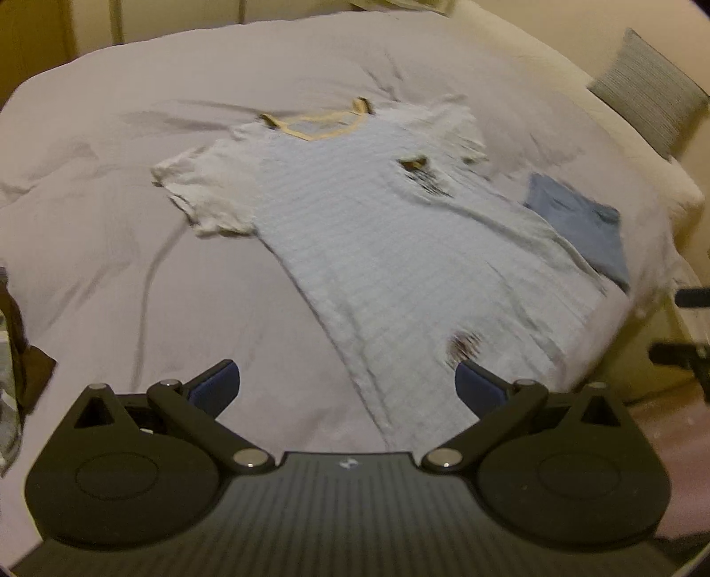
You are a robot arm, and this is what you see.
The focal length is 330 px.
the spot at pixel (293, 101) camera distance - 62.6 cm
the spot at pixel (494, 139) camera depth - 65.5 cm
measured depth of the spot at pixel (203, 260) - 39.6 cm
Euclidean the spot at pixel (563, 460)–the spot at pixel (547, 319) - 47.0 cm
